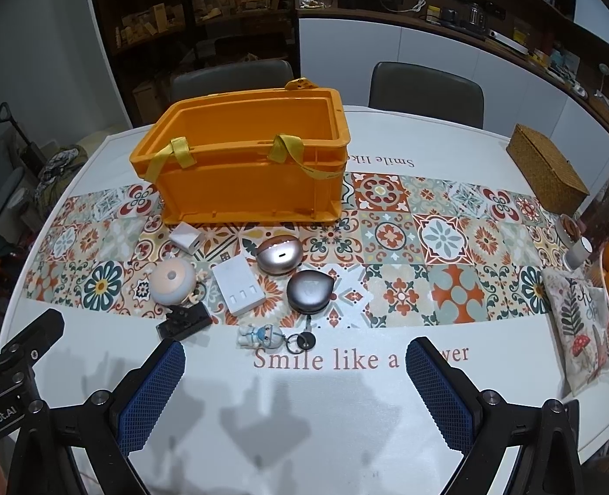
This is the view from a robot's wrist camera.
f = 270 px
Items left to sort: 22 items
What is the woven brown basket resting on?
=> The woven brown basket is resting on the white table.
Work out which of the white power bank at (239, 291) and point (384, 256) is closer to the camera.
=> Should be the white power bank at (239, 291).
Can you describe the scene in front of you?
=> I see a white table with a colourful patterned tile design across it, holding a large plastic bin with yellow straps and a group of small gadgets. Dark chairs stand behind the table, with cabinets and a counter further back. My two black gripper arms reach in from the bottom of the view.
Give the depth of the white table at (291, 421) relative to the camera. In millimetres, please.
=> I'd estimate 249 mm.
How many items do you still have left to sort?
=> 22 items
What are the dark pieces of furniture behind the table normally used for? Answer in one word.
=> Sitting
